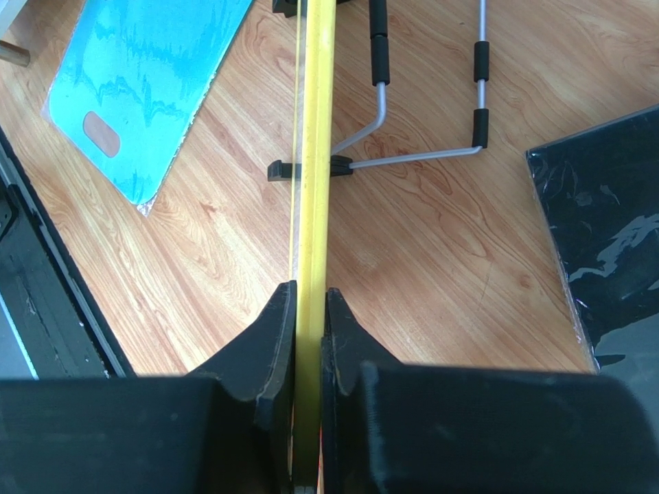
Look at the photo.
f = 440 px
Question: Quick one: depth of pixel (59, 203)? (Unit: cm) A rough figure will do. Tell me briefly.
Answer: The distance from the camera to pixel (59, 203) is 56 cm.

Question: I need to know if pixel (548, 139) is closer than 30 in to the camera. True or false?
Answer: True.

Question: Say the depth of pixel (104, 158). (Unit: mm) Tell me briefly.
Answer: Pixel (104, 158) lies at roughly 521 mm from the camera.

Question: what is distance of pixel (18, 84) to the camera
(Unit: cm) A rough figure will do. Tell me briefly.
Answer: The range from the camera to pixel (18, 84) is 62 cm.

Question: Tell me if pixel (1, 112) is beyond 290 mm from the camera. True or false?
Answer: True.

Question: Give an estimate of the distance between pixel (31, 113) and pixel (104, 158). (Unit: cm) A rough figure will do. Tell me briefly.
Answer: The distance of pixel (31, 113) from pixel (104, 158) is about 19 cm.

